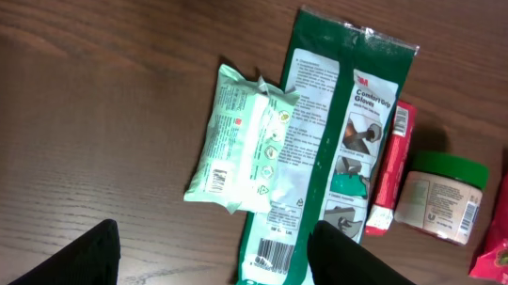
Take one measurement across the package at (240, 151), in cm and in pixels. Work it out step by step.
Physical size ≈ 12.6 cm
Edge pixels: (226, 206), (261, 78)
Apparent size = sqrt((261 - 226)^2 + (206 - 78)^2) = 133 px
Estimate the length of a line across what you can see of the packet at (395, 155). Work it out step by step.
Physical size ≈ 15.4 cm
Edge pixels: (375, 235), (409, 105)
Apparent size = sqrt((409 - 375)^2 + (235 - 105)^2) = 134 px
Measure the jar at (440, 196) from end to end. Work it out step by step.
Physical size ≈ 8.0 cm
Edge pixels: (429, 232), (454, 156)
Apparent size = sqrt((454 - 429)^2 + (232 - 156)^2) = 80 px
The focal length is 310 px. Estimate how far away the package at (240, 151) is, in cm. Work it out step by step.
Depth = focal length * physical size / apparent size = 310 * 12.6 / 133 = 29.4 cm
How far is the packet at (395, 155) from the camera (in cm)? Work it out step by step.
Depth = focal length * physical size / apparent size = 310 * 15.4 / 134 = 35.6 cm
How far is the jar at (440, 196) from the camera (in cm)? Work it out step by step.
Depth = focal length * physical size / apparent size = 310 * 8.0 / 80 = 31.0 cm
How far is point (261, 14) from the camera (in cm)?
31.1
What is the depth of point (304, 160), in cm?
31.3
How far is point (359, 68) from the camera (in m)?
0.325
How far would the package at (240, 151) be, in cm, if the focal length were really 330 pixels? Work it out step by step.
Depth = focal length * physical size / apparent size = 330 * 12.6 / 133 = 31.3 cm
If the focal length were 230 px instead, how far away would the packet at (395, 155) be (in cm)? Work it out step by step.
Depth = focal length * physical size / apparent size = 230 * 15.4 / 134 = 26.4 cm
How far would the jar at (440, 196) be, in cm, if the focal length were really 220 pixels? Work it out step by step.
Depth = focal length * physical size / apparent size = 220 * 8.0 / 80 = 22.0 cm
